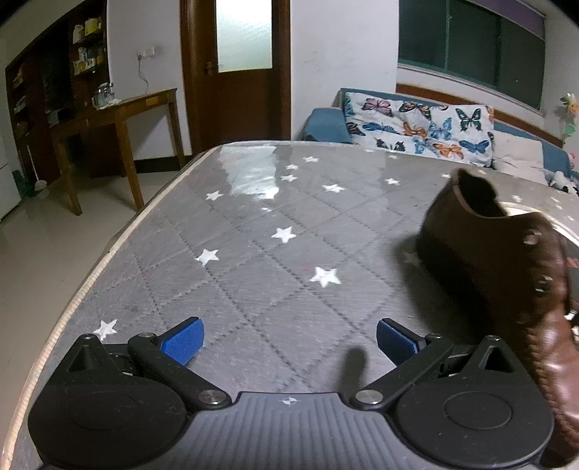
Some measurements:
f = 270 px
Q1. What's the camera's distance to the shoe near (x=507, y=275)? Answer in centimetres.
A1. approx. 12.1 centimetres

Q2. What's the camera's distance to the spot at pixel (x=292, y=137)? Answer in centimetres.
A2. approx. 190.1 centimetres

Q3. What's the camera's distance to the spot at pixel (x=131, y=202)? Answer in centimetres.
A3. approx. 174.9 centimetres

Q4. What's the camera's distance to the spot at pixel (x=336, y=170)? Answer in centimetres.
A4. approx. 39.4 centimetres

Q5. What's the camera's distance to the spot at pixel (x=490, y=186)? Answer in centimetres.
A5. approx. 18.7 centimetres

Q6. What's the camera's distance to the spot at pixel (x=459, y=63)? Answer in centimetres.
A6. approx. 177.0 centimetres

